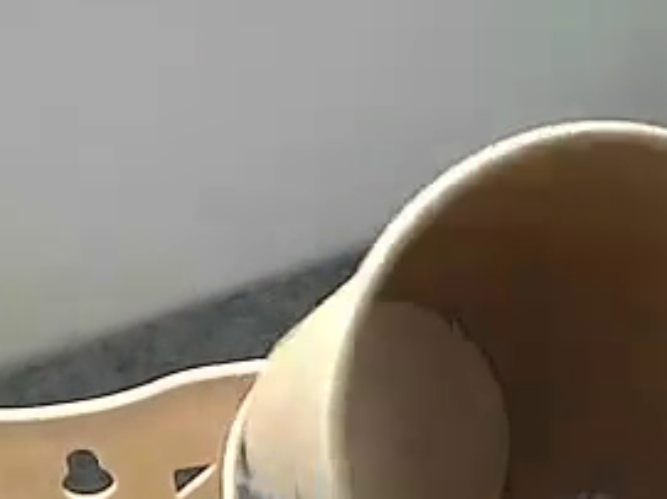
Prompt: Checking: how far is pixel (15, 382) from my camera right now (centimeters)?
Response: 43.2 centimeters

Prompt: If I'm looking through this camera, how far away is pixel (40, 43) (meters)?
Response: 0.361 meters

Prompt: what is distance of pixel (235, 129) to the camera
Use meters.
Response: 0.420 meters

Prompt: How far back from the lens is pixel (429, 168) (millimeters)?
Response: 482 millimeters

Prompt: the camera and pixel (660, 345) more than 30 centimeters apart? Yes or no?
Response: no

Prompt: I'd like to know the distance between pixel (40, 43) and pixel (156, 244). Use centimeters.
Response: 10.0 centimeters

